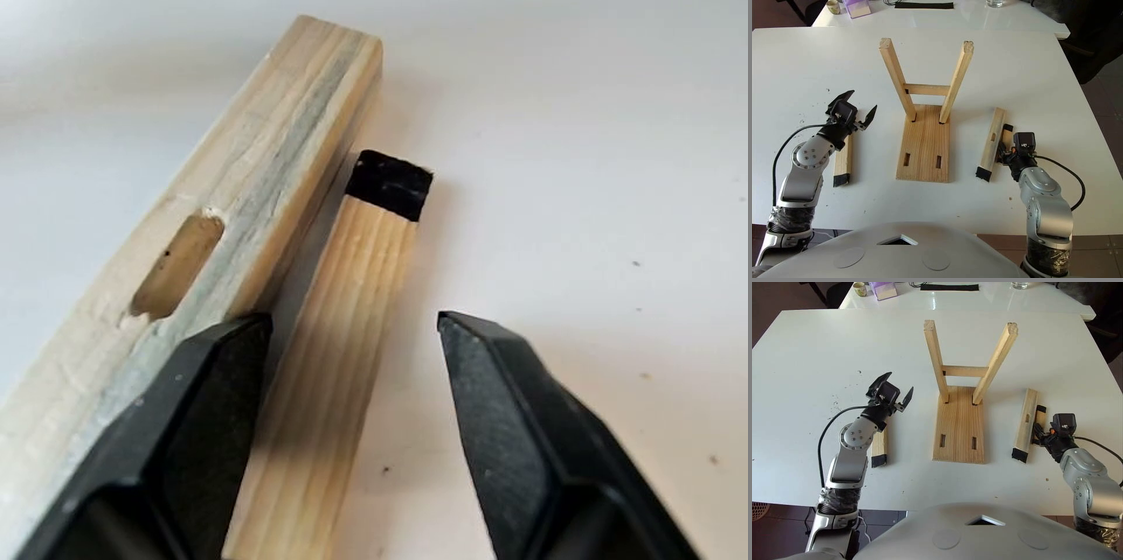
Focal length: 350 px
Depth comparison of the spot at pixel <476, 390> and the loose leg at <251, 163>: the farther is the loose leg at <251, 163>.
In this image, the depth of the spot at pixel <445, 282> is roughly 12.3 centimetres.
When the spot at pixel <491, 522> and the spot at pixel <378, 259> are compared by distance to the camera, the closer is the spot at pixel <491, 522>.
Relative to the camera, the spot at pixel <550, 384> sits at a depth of 6.4 centimetres.
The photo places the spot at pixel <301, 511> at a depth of 8.3 centimetres.
